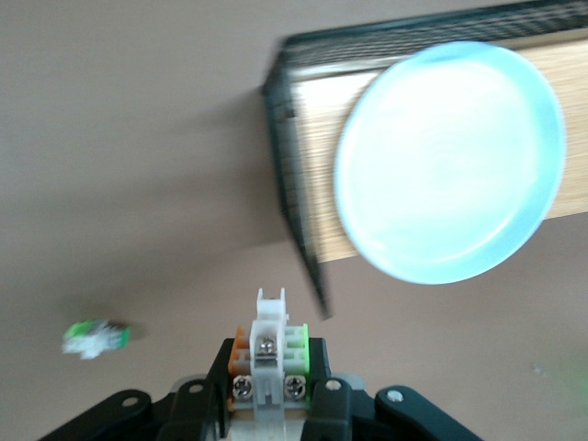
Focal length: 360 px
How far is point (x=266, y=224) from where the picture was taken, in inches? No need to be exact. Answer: approximately 18 inches
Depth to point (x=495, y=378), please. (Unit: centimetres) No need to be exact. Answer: approximately 58 centimetres
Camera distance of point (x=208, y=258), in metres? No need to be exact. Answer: approximately 0.45 metres
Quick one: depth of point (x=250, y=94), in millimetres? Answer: approximately 402 millimetres
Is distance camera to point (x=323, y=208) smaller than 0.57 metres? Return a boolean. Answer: true
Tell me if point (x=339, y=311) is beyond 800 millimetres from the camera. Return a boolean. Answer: false
